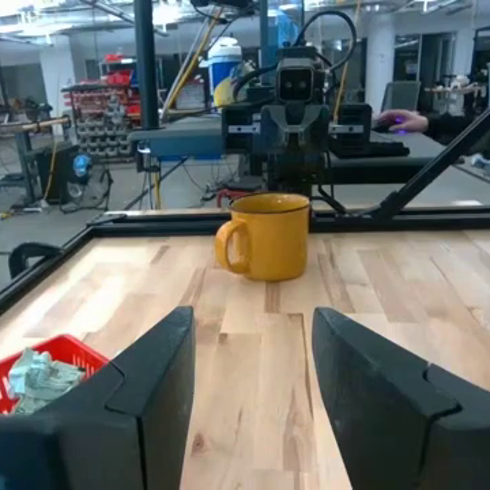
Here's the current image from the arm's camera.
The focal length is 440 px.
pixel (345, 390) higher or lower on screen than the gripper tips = Lower
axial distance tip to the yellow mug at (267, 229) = 431 millimeters
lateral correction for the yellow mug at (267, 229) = Right
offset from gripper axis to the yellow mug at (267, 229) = Right by 54 millimeters and down by 110 millimeters
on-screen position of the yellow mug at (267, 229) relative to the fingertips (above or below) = Above
